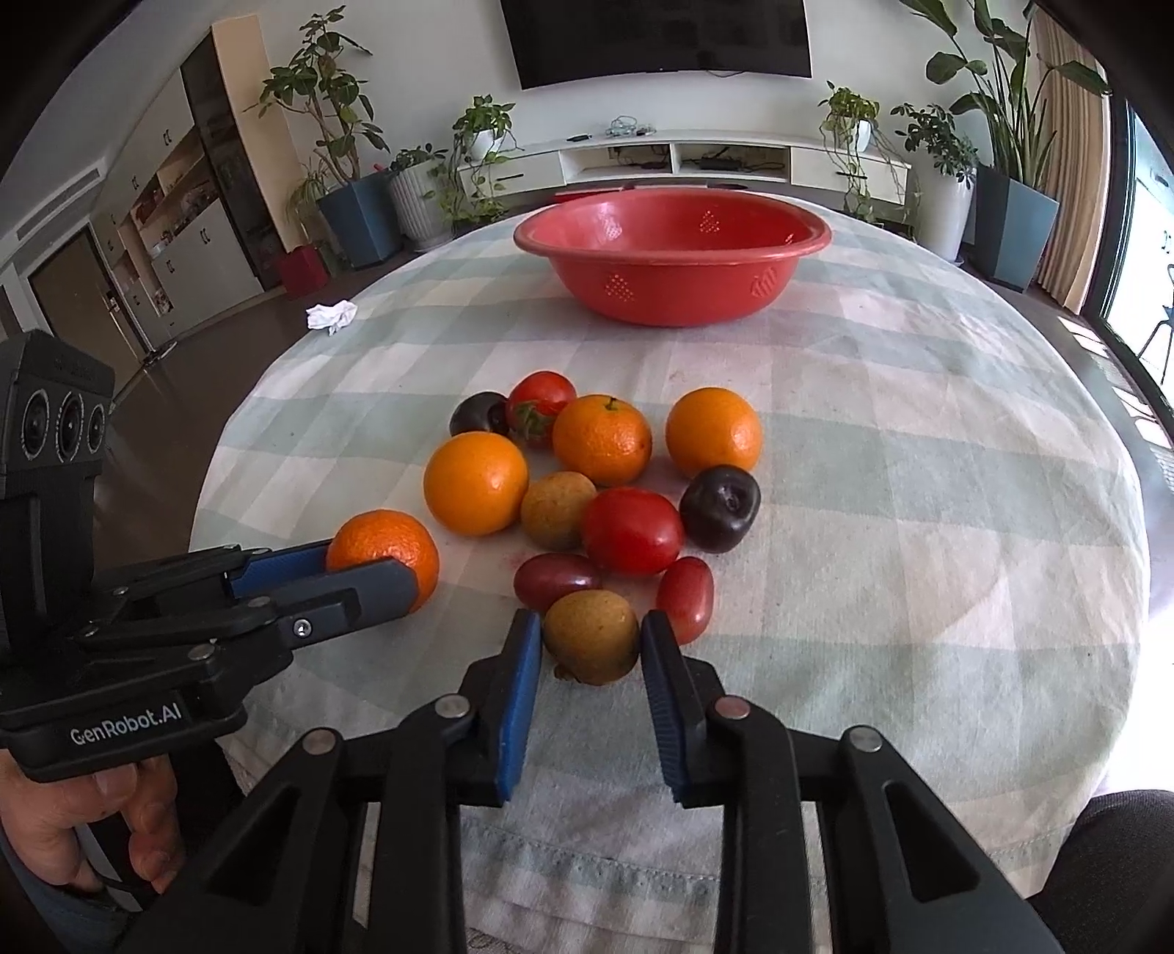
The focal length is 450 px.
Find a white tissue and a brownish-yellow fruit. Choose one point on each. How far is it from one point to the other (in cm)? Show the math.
White tissue: at (323, 316), depth: about 32.0 cm
Brownish-yellow fruit: at (588, 630), depth: about 11.2 cm
Offset in the image plane: about 30.8 cm
Depth offset = 32.0 - 11.2 = 20.8 cm
Total distance = sqrt(offset in the image plane^2 + depth offset^2) = sqrt(30.8^2 + 20.8^2) = 37.2 cm
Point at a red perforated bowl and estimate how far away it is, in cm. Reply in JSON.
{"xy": [674, 256], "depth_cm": 17.1}
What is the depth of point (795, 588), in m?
0.14
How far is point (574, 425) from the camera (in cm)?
16.2
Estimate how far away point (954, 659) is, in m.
0.11
